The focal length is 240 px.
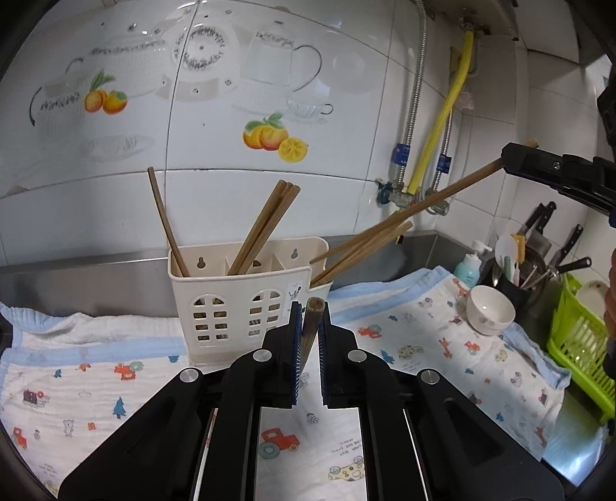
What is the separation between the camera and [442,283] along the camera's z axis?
0.486m

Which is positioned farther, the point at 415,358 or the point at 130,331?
the point at 415,358

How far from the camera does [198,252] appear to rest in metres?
0.251

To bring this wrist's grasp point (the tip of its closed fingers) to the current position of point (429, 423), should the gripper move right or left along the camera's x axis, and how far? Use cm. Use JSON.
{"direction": "right", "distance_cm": 3.4}

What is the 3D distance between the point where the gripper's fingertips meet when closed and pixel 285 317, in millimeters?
159

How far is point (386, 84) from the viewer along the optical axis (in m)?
0.341

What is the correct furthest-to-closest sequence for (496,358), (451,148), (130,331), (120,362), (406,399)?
(451,148)
(496,358)
(130,331)
(120,362)
(406,399)

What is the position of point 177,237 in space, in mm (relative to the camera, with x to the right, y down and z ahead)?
(-183, -15, 291)

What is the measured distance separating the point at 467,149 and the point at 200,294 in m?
0.678

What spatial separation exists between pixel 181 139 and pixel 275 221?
0.174 m

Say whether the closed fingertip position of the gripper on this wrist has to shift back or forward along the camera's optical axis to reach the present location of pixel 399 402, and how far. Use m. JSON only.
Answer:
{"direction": "back", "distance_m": 0.075}

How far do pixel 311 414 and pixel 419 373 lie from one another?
0.221 m

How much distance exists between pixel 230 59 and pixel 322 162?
8.29 inches

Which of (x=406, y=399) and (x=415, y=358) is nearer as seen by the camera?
(x=406, y=399)

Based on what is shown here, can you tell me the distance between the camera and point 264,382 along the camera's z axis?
0.236 feet

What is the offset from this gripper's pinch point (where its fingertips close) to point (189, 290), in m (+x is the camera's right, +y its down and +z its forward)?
(-0.114, 0.005, 0.073)

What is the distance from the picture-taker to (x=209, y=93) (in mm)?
228

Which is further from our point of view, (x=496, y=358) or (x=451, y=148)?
(x=451, y=148)

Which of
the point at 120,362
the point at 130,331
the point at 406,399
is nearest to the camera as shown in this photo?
the point at 406,399

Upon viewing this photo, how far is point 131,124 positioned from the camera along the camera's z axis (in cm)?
19.4

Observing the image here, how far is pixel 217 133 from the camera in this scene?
0.260m

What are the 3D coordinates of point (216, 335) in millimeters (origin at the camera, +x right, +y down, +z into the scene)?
(-107, 99, 246)

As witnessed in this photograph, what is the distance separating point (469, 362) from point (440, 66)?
63.5 centimetres

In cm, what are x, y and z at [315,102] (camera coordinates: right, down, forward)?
(0.8, -21.4, 30.1)

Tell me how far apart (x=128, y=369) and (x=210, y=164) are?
29.2 cm

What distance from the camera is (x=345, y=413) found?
23.3 centimetres

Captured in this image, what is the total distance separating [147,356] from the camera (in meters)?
0.237
